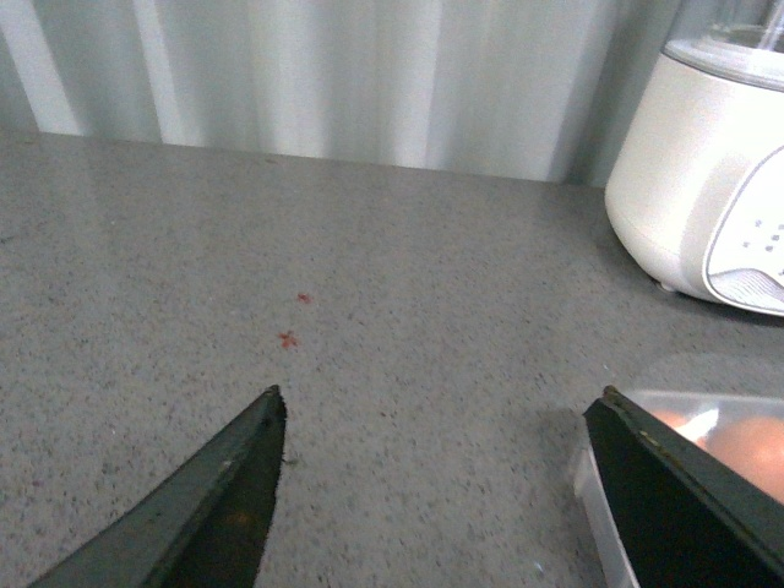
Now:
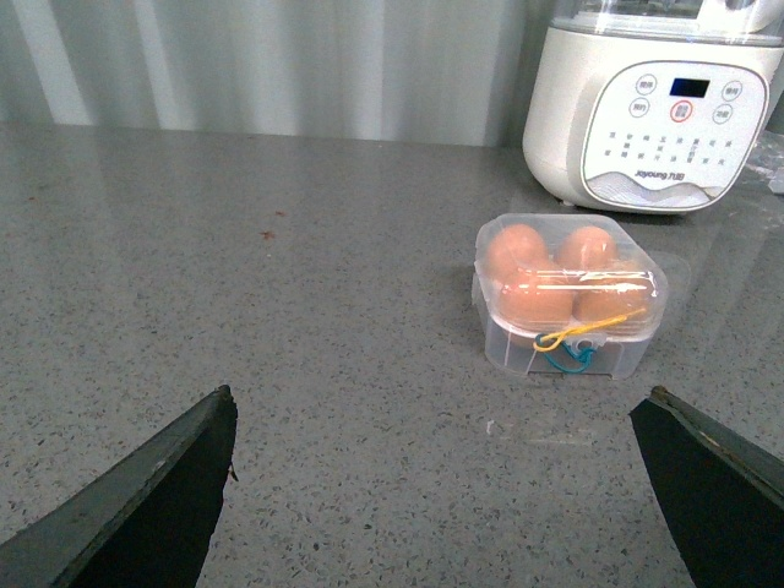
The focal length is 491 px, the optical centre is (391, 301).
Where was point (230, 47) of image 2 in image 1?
[248, 48]
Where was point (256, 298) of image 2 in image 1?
hidden
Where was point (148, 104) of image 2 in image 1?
[148, 112]
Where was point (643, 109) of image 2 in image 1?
out of view
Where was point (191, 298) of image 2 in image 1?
hidden
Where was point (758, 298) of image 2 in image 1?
out of view
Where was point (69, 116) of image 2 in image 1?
[55, 123]
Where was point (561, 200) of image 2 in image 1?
[659, 282]
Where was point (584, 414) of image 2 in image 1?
out of view
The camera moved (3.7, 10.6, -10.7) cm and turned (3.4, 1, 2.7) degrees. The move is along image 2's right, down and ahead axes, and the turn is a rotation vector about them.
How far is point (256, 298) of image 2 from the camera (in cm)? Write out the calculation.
Match in image 1: hidden, so can't triangulate
Depth by eye ≈ 34.5 cm
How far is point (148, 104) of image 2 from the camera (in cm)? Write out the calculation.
Match in image 1: (148, 112)
Lens distortion: small
Corrected for the turn = (148, 112) rotated by (-3.4, -1, -2.7) degrees = (134, 155)
Shift in y = 155 - 104 = 51 px
Pixels from centre = 155 - 301 = -146 px
Depth = (focal length × move down - pixels from centre × move ahead) / shift = (491 × 10.6 - (-146) × (-10.7)) / 51 = (5204.6 - 1562.2) / 51 = 3642.4 / 51 = 71.4 cm
